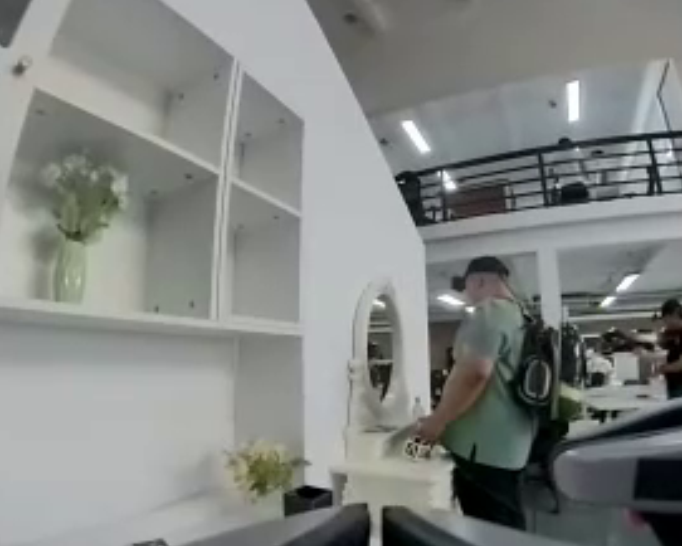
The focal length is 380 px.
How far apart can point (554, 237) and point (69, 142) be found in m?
4.440

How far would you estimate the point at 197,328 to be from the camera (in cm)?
71.9

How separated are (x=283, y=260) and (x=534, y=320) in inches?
41.87

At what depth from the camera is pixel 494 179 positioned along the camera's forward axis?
4712 millimetres

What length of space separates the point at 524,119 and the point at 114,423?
601.4 cm

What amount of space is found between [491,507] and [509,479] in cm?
14.1

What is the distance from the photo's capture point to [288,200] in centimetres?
107.1

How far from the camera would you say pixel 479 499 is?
52.57 inches

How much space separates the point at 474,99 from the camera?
5.128 metres

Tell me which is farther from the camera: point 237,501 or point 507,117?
point 507,117

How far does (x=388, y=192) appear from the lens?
2407 millimetres

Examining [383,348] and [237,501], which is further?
[383,348]

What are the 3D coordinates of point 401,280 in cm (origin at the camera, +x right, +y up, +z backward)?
(37.8, -4.4, -236.7)

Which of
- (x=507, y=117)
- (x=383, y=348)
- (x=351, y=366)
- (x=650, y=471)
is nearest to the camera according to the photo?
(x=650, y=471)

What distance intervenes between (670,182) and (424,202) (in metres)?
3.201

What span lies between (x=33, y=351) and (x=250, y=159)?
80.9 centimetres

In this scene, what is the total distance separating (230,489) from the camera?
0.948 metres

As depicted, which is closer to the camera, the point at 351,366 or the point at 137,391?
the point at 137,391

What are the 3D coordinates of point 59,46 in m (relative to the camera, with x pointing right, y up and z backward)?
(-0.627, 0.516, -0.699)

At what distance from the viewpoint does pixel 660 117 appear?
4.481 meters

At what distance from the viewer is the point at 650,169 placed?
3.713 meters

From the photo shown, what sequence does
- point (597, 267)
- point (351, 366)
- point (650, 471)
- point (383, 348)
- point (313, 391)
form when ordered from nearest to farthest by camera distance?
point (650, 471) < point (313, 391) < point (351, 366) < point (383, 348) < point (597, 267)

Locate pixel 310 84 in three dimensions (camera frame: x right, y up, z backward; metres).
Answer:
(-0.148, 0.888, -1.723)
